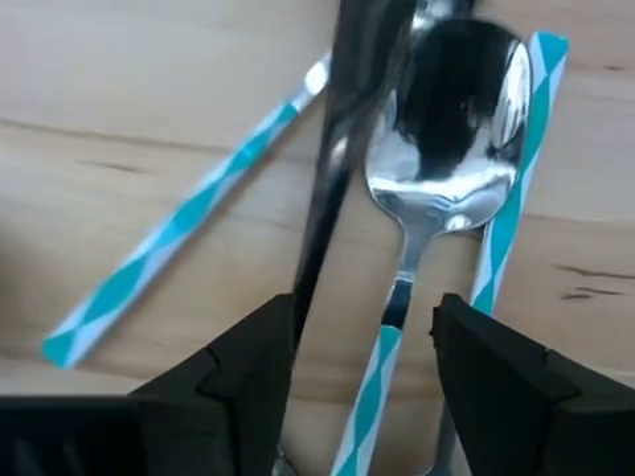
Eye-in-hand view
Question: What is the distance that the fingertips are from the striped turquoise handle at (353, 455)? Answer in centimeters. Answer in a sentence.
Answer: Measured at the fingertips, my distance to the striped turquoise handle at (353, 455) is 4.5 centimeters.

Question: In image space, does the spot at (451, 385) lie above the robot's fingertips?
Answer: No.

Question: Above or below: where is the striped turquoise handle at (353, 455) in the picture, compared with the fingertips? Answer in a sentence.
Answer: The striped turquoise handle at (353, 455) appears below the fingertips in the picture.

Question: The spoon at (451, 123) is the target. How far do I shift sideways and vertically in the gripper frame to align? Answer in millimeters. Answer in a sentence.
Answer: To center the spoon at (451, 123) on the tool axis, the gripper moves 27 millimeters right and 44 millimeters up.

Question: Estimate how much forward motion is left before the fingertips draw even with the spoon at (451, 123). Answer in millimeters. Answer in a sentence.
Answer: Counting only the direction the gripper points, the spoon at (451, 123) is ahead of the jaw tips by 30 millimeters.

